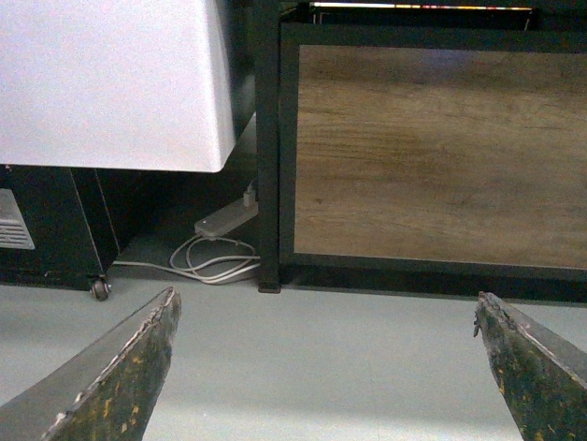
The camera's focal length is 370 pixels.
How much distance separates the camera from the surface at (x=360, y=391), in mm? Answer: approximately 678 mm
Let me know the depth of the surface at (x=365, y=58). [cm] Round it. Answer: approximately 59 cm
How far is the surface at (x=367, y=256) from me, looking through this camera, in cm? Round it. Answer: approximately 78 cm
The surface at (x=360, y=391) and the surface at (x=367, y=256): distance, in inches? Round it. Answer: approximately 10 in
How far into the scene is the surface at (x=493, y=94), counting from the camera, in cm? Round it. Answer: approximately 60 cm
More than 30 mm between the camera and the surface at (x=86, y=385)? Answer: yes
